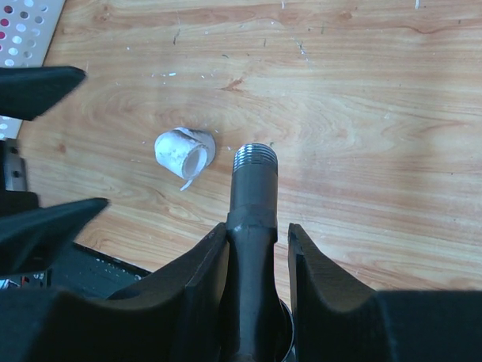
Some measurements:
Give me the width of the white fitting located at (184, 146), please. (Unit: millimetres) Tell me briefly. Approximately 45 mm.
Depth to the white fitting located at (184, 146), please. (Unit: millimetres) Answer in a sentence. The depth is 269 mm.
